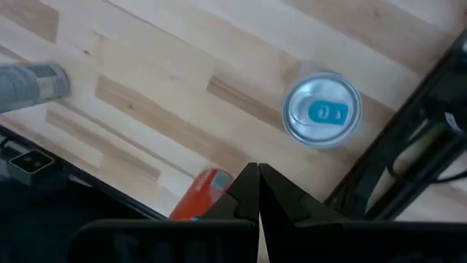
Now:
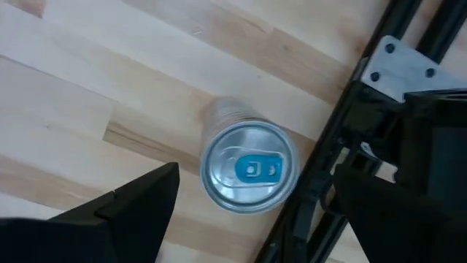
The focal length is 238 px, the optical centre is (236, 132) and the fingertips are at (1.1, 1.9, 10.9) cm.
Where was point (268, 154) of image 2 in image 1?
[336, 102]
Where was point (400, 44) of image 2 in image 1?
out of view
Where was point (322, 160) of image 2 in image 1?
[400, 128]
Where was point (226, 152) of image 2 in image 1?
[303, 98]
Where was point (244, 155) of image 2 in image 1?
[317, 100]
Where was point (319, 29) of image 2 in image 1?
out of view
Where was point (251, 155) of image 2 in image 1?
[322, 101]
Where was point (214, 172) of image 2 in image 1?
[292, 112]
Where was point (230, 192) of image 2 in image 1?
[304, 129]
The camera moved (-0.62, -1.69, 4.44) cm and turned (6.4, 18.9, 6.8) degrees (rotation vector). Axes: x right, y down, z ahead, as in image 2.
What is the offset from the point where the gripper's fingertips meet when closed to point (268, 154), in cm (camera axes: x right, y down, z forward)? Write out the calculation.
Same point in image 1: (336, 102)
Lens distortion: small
Without the rotation = (336, 102) rotated by (-6.4, -18.9, -6.8) degrees = (249, 124)
Disparity in y = 124 − 154 = -30 px
Pixels from centre = 124 − 132 = -8 px
Depth = (focal length × move down − pixels from centre × move ahead) ÷ disparity = (238 × (-1.69) − (-8) × 4.44) ÷ (-30) = (-402.22 − (-35.52)) ÷ (-30) = -366.7 ÷ (-30) = 12.2 cm
Right of the camera = (x − centre x) × depth ÷ focal length = (268 − 236) × 12.2 ÷ 238 = 1.6 cm
Down from the camera = (y − centre y) × depth ÷ focal length = (154 − 132) × 12.2 ÷ 238 = 1.1 cm
From the fingertips = (right, down, depth) − fingertips = (1.6, 1.1, 12.2) − (1.1, 1.9, 10.9) = (0.5, -0.8, 1.3) cm
Between the fingers? maybe
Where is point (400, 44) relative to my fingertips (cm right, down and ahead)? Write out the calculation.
Same point in image 1: out of view, so can't triangulate
Estimated depth ≈ 21.3 cm
Right of the camera ≈ 14.8 cm
Down from the camera ≈ -8.0 cm
From the fingertips = (right, down, depth) − fingertips = (14.8, -8.0, 21.3) − (1.1, 1.9, 10.9) = (13.7, -9.9, 10.4) cm
Between the fingers? no
